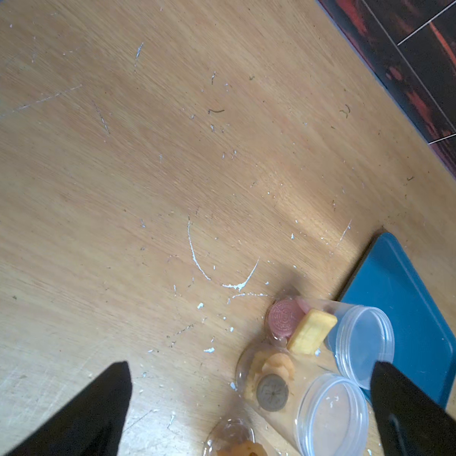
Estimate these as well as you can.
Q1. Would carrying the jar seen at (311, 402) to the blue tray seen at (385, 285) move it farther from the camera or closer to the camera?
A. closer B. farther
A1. B

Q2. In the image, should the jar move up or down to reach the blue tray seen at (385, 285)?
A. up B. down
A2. A

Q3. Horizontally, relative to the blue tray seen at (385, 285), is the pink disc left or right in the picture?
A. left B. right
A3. A

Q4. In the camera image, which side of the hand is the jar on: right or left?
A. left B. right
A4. B

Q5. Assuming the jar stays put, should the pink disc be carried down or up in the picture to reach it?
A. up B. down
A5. B

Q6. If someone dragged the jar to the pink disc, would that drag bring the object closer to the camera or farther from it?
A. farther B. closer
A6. A

